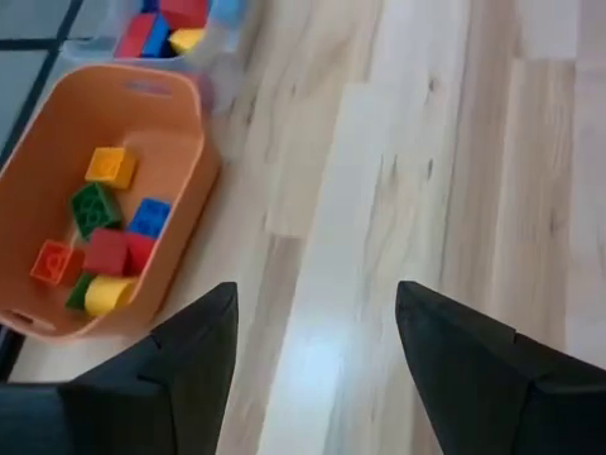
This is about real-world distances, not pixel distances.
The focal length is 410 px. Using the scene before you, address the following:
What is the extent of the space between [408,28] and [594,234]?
22.5 cm

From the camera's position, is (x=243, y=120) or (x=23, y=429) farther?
(x=243, y=120)

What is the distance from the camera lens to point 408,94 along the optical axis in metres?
0.344

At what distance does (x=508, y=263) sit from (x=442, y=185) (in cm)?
7.1

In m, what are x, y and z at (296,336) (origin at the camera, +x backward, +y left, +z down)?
(-0.292, 0.005, 0.078)

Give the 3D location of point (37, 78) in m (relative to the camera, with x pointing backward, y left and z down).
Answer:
(-1.693, 1.151, -0.643)

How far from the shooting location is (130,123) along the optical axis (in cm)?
37.1

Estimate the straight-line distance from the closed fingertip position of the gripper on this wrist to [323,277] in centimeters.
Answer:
19.5

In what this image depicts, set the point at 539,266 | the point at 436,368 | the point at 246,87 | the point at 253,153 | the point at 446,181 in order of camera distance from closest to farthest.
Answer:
the point at 436,368
the point at 539,266
the point at 446,181
the point at 253,153
the point at 246,87

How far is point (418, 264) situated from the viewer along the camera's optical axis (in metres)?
0.293

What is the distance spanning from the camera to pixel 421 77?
0.347m

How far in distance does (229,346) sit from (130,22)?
419 mm

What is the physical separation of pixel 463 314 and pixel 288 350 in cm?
22.0

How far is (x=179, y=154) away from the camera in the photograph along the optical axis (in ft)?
1.202

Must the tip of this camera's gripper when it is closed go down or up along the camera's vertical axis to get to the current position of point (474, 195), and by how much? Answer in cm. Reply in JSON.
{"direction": "up", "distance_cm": 4.3}

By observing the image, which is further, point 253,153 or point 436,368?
point 253,153

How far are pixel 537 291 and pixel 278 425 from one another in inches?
7.55

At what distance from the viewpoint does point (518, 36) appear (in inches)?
13.49

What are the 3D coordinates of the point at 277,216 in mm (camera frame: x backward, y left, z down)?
(-329, 21, -9)

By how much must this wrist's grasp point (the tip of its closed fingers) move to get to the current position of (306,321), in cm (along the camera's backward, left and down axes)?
(-18.5, 0.2, 4.8)

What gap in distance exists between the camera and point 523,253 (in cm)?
28.2

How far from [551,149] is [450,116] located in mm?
75

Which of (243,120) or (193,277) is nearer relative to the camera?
(193,277)

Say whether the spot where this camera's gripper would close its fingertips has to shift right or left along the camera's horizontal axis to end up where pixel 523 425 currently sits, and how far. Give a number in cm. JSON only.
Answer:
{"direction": "right", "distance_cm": 2.9}

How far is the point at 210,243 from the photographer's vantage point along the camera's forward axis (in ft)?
1.093

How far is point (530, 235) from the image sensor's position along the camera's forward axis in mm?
285

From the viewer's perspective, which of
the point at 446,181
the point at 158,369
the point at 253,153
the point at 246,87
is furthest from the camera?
the point at 246,87
